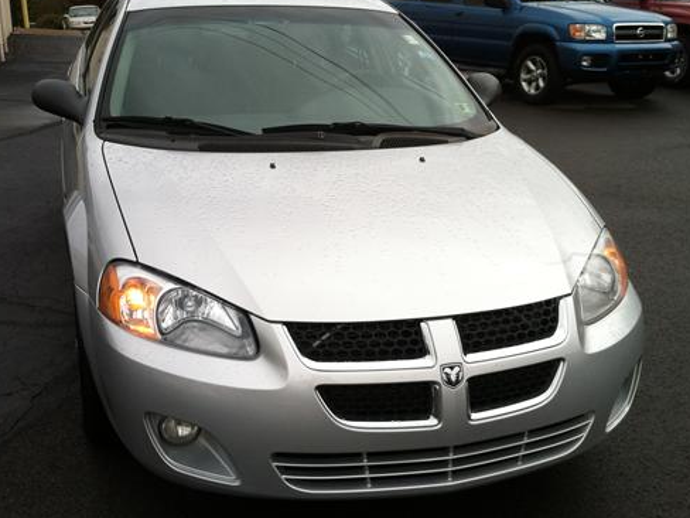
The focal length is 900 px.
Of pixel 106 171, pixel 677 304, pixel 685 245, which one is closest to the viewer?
pixel 106 171

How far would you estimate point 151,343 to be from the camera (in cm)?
258

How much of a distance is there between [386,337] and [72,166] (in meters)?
2.08

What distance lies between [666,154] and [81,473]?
294 inches

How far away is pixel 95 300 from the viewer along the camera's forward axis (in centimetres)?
277

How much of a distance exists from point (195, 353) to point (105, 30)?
2775 millimetres

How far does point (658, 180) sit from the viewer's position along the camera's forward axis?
8.03 meters

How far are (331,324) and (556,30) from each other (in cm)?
987

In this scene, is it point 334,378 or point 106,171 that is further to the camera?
point 106,171

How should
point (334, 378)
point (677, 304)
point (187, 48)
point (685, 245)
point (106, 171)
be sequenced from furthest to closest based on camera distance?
point (685, 245)
point (677, 304)
point (187, 48)
point (106, 171)
point (334, 378)

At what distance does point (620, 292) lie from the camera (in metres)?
3.00

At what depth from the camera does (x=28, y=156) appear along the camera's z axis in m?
8.42

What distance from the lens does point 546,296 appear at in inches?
106

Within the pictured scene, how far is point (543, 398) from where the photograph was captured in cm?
265

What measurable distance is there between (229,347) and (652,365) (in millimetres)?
2346

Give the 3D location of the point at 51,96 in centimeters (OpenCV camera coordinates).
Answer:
(-130, -72, 394)

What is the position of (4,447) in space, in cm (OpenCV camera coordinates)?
(-128, 71, 337)

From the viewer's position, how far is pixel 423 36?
460 centimetres

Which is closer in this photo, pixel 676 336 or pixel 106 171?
pixel 106 171

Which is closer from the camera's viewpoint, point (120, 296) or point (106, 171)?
point (120, 296)

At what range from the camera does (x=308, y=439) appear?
8.07ft

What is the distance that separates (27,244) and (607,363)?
412 cm

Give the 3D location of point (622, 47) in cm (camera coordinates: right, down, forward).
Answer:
(351, -267, 1140)
